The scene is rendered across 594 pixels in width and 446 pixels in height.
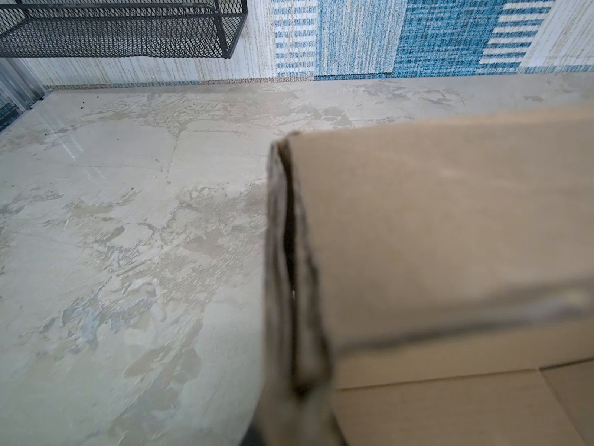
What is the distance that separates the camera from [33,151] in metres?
0.306

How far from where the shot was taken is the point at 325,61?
408mm

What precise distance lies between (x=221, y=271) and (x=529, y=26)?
551 millimetres

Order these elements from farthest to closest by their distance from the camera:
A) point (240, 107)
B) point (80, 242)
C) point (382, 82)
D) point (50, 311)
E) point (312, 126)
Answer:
point (382, 82) > point (240, 107) > point (312, 126) > point (80, 242) > point (50, 311)

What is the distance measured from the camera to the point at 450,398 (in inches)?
5.95

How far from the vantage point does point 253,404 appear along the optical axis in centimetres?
15.3

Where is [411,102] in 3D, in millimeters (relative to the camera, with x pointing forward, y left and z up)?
(346, -161, 158)

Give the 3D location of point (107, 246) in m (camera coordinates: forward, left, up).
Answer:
(0.221, 0.170, -0.019)

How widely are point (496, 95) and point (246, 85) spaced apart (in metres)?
0.365

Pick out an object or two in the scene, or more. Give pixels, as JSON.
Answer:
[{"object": "black mesh shelf rack", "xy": [97, 31]}]

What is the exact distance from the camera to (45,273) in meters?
0.207

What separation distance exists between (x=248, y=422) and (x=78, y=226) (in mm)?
226

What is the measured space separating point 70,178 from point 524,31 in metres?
0.656

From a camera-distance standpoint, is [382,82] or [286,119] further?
[382,82]

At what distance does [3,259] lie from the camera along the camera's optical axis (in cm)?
21.6

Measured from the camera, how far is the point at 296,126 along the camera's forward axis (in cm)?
32.1

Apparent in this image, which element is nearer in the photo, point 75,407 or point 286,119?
point 75,407

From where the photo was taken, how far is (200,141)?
30.8 centimetres
